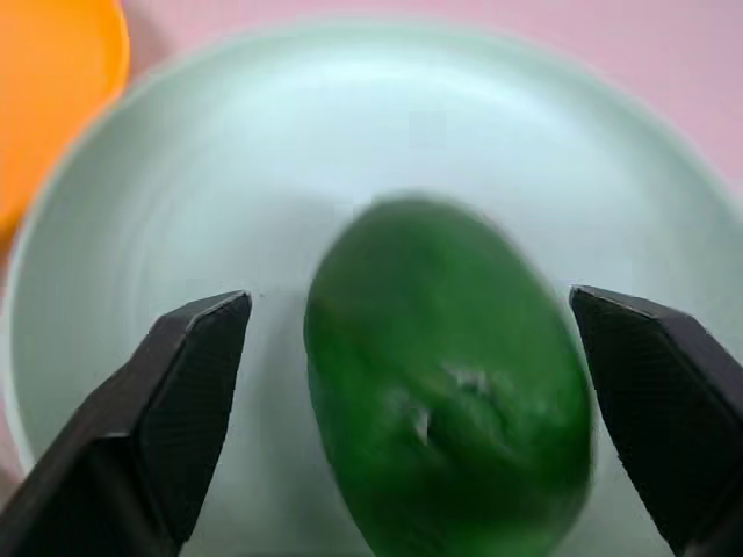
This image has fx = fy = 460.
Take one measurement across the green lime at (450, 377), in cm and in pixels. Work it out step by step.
Actual size ~ 5.3 cm
Edges: (308, 377), (585, 377)
Size in pixels = 585 - 308 = 277 px
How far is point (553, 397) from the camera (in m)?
0.07
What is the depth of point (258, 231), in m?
0.14
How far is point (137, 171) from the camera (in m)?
0.13
